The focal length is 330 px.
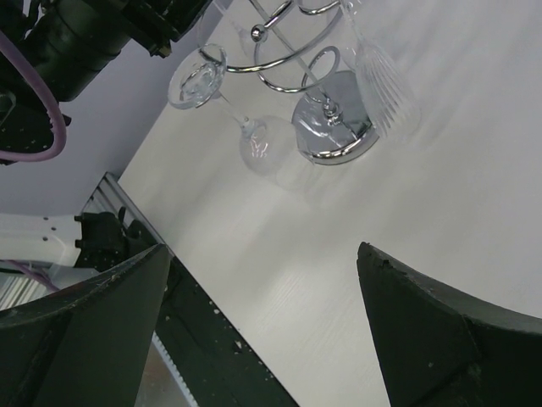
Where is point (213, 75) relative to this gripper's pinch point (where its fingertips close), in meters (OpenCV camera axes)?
(-0.049, -0.141, 0.158)

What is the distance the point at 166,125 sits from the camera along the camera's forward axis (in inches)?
29.47

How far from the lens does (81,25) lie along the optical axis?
25.5cm

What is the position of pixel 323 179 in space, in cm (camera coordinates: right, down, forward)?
(7.7, -3.9, 48.5)

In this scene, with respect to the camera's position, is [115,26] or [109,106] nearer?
[115,26]

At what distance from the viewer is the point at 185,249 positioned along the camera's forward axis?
594mm

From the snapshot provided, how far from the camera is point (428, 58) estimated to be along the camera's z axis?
0.455 m

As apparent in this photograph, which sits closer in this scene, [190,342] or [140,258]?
[140,258]

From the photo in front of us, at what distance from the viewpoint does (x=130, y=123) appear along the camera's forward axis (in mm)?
794

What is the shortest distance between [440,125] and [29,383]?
462 millimetres

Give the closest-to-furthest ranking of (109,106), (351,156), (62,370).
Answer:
(62,370) < (351,156) < (109,106)

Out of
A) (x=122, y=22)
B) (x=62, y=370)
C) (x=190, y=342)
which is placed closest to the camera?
(x=62, y=370)

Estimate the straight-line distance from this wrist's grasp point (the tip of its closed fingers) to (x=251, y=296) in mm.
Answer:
361

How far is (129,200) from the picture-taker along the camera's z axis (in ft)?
2.398

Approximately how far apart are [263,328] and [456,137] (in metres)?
0.353

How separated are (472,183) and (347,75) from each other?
25.1cm

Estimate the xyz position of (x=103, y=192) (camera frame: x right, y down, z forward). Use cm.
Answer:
(-40.3, -3.2, 79.6)

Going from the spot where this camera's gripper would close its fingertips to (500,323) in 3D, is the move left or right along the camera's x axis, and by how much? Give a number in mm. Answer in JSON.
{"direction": "right", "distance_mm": 51}

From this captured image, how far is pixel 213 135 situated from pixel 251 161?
12.8 cm

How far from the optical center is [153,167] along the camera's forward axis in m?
0.723

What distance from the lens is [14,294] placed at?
0.862 metres

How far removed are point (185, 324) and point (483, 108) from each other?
520 millimetres

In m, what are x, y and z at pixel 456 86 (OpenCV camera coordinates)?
(0.239, -0.154, 0.422)

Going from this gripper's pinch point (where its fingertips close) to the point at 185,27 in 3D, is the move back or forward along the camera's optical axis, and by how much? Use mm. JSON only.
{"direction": "forward", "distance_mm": 131}

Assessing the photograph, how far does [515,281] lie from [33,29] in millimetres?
496

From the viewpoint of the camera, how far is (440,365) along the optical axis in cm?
7.9

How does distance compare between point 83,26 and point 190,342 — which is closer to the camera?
point 83,26
